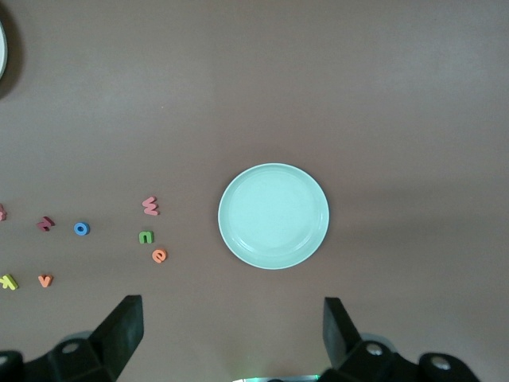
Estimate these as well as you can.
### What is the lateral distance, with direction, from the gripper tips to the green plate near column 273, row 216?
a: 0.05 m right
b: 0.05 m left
a

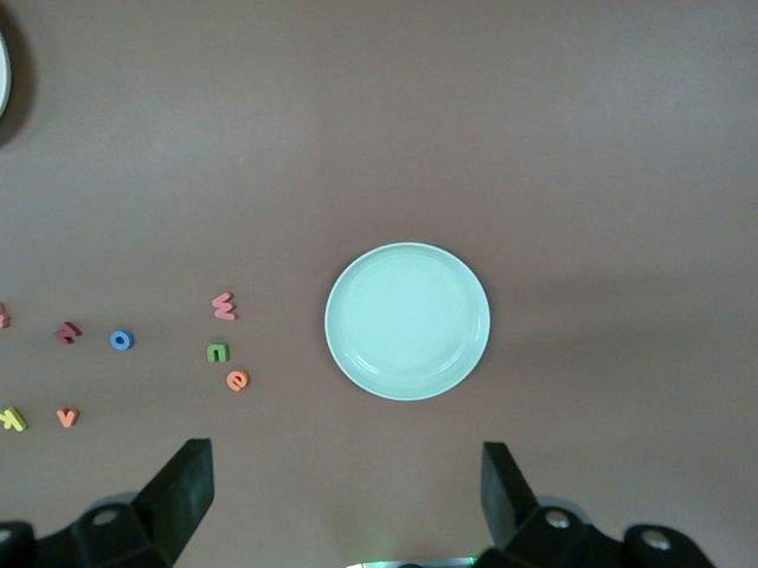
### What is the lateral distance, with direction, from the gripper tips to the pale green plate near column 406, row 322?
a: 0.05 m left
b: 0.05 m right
b

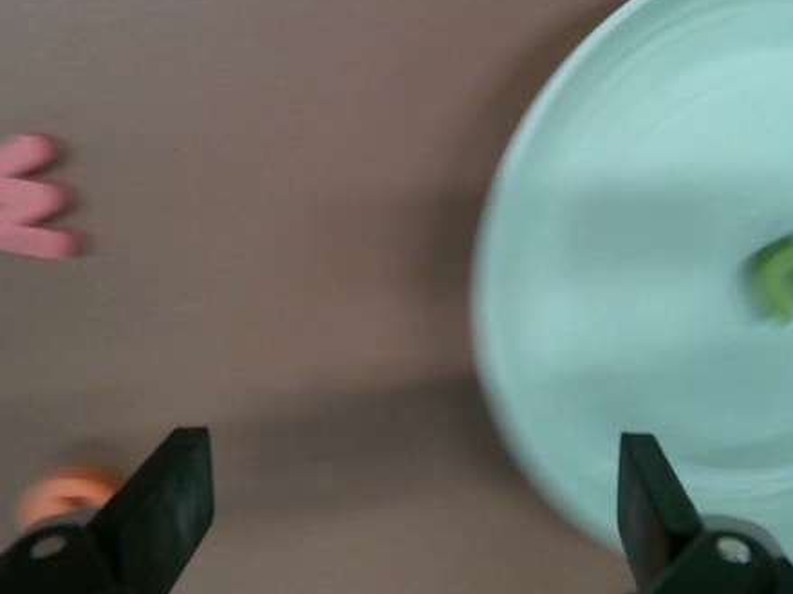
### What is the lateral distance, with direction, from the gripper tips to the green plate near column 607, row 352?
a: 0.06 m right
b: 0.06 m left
a

